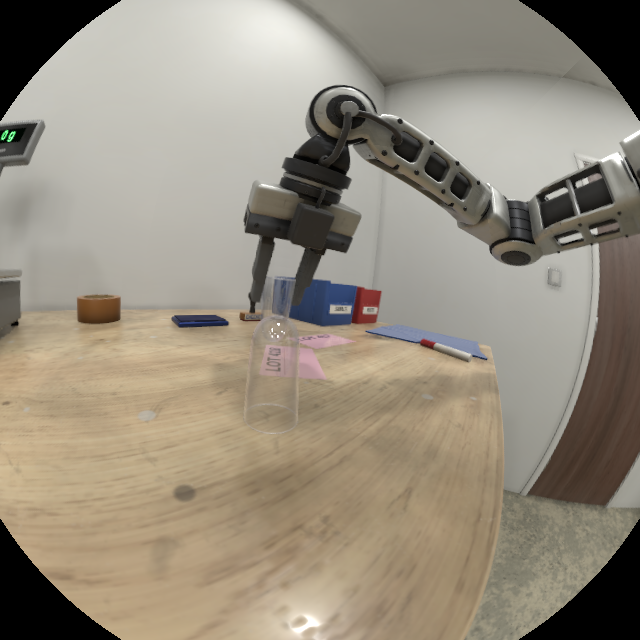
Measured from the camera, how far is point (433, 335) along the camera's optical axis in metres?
0.68

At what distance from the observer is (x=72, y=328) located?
8.92 inches

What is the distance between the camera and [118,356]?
0.19m

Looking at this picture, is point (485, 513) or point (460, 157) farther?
point (460, 157)

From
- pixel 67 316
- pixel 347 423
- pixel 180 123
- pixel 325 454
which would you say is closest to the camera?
pixel 325 454

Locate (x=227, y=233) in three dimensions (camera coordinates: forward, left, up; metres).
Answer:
(0.660, 0.301, 0.282)

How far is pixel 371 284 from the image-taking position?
140.8cm

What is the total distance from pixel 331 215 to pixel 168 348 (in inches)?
10.43

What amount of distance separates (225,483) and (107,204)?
0.69 metres

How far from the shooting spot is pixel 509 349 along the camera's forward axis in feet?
2.87

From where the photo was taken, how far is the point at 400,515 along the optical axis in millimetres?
76

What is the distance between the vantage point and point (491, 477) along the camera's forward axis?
0.299 ft

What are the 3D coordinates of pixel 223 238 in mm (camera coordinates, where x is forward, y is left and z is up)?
(654, 311, 263)

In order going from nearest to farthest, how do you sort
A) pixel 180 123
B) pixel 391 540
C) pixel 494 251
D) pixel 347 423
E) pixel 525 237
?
pixel 391 540
pixel 347 423
pixel 525 237
pixel 494 251
pixel 180 123

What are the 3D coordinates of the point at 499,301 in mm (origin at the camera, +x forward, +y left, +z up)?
(910, -923, 95)

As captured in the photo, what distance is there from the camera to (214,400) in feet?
0.55

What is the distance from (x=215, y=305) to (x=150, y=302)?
0.713 feet

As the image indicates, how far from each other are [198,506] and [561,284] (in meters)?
1.42

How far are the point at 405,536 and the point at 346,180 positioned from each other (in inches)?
9.95

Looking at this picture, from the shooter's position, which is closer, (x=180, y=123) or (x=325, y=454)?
(x=325, y=454)

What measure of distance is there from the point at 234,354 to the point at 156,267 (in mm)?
455

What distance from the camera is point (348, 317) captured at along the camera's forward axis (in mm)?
694

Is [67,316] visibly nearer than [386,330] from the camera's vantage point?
Yes
